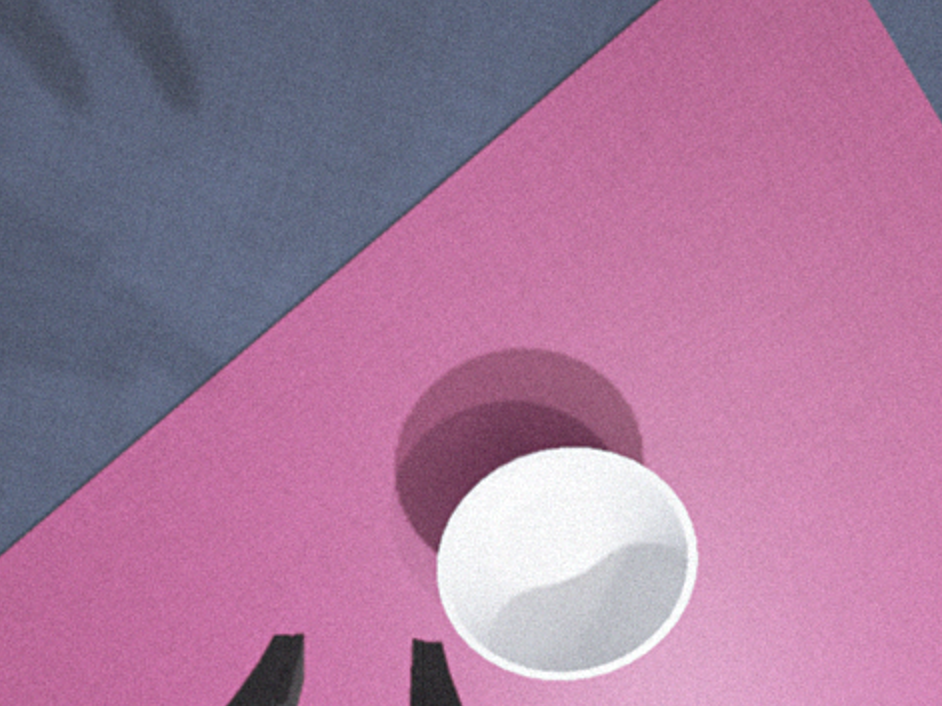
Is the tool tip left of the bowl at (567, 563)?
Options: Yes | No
Yes
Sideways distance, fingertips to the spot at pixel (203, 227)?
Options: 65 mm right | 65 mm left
65 mm left
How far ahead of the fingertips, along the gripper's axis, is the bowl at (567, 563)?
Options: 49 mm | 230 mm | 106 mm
106 mm
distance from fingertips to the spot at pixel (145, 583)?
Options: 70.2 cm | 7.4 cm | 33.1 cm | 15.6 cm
15.6 cm
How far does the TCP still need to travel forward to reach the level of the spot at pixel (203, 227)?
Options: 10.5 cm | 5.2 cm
10.5 cm
